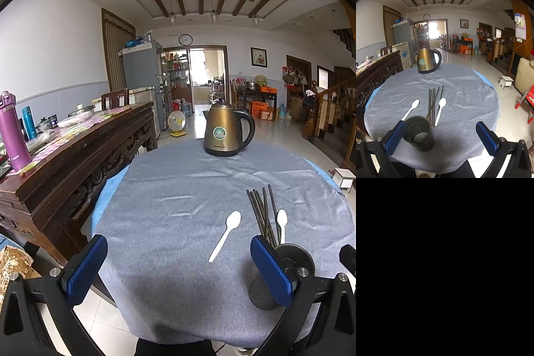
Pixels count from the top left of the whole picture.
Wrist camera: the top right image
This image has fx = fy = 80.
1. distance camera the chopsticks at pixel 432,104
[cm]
about 38 cm
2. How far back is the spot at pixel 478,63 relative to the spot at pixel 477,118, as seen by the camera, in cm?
about 243 cm
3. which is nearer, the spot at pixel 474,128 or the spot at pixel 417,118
the spot at pixel 417,118
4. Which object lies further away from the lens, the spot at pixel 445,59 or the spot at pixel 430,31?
the spot at pixel 430,31
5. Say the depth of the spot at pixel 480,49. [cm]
about 420 cm
